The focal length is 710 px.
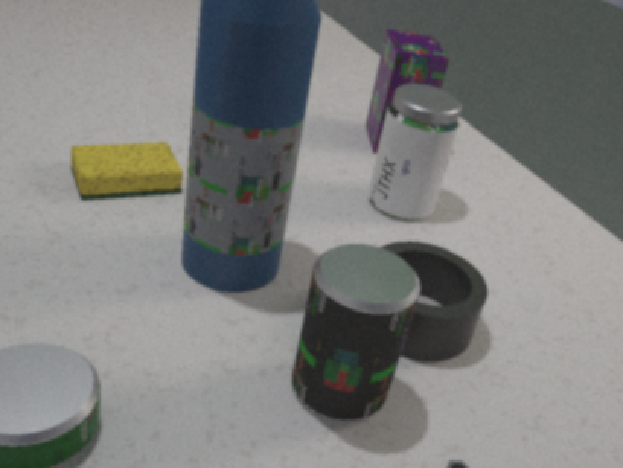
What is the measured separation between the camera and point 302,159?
32.93 inches

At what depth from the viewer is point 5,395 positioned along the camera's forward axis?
17.46 inches

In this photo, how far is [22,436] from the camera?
42.2cm

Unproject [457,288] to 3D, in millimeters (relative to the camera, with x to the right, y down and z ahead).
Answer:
(129, 48, 623)

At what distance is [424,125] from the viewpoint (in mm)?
697

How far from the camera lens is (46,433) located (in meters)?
0.427

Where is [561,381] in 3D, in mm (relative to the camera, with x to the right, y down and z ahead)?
(209, 123, 585)

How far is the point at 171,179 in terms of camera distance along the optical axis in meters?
0.716

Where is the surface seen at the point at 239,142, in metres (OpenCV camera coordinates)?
(-0.053, -0.068, 0.535)

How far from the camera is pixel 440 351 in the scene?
57.5 cm

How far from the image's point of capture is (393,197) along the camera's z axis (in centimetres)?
74.2

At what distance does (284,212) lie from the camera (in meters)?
0.597
